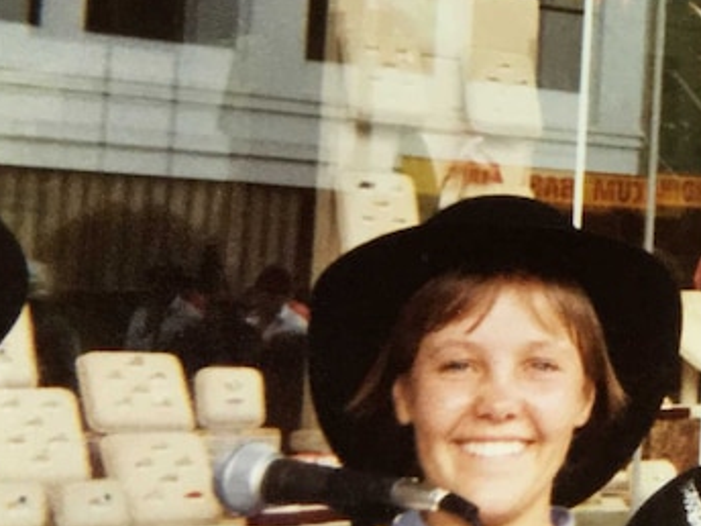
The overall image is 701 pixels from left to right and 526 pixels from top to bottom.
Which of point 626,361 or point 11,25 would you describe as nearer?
point 11,25

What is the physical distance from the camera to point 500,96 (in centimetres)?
293

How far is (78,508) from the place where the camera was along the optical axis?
248 centimetres

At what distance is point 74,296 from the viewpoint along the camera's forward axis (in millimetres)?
2490

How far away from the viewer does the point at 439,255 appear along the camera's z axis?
9.29 ft

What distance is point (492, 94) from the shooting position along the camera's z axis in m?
2.92

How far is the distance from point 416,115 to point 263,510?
2.31 feet

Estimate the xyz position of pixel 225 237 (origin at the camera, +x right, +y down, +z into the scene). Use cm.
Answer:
(-19, -4, 264)

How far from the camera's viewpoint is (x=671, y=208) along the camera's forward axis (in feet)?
10.5

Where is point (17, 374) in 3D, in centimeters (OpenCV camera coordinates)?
(-47, 16, 244)

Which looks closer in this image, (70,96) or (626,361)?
(70,96)

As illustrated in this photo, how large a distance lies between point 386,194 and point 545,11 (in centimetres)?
48

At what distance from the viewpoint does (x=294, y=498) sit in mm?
2497

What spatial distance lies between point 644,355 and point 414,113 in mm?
640

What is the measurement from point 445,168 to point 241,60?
413 mm

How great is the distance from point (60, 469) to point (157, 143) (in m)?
0.50

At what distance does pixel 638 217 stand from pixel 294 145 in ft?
2.49

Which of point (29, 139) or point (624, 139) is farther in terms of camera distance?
point (624, 139)

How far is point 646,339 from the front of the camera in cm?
306

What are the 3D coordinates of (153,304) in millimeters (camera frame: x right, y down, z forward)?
(-294, 63, 2572)

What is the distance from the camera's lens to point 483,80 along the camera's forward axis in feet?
9.53
